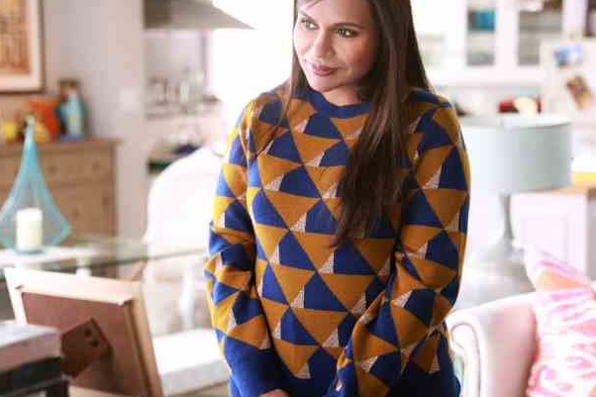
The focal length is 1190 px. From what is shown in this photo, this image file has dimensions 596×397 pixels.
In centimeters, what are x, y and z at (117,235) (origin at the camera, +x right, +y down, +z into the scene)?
(-101, 20, 664)

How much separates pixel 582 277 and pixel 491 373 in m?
0.36

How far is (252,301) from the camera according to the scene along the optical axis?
5.53 feet

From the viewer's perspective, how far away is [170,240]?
414 cm

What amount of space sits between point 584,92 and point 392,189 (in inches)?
224

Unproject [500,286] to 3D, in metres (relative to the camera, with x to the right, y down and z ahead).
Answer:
(0.53, 0.23, 3.10)

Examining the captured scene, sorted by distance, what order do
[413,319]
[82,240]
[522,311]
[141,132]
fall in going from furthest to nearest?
1. [141,132]
2. [82,240]
3. [522,311]
4. [413,319]

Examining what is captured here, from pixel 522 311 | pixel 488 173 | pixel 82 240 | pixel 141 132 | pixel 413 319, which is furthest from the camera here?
pixel 141 132

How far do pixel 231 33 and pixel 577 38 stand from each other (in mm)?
2303

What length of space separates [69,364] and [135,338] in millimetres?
104

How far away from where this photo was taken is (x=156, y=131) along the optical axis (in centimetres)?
719

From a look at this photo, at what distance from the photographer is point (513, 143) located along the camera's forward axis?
3113 millimetres

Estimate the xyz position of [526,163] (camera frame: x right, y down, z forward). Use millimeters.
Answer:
(604, -92, 3135)

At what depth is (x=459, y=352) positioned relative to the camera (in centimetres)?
258

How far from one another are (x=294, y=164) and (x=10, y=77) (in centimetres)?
524

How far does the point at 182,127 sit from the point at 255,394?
5850 mm

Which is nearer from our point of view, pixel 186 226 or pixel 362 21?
pixel 362 21

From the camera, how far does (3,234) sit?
3.90 metres

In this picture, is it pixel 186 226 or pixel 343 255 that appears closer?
pixel 343 255

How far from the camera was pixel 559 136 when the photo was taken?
10.5ft

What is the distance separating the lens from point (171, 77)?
7570 mm

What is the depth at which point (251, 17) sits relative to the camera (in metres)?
8.02

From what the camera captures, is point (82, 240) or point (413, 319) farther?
point (82, 240)
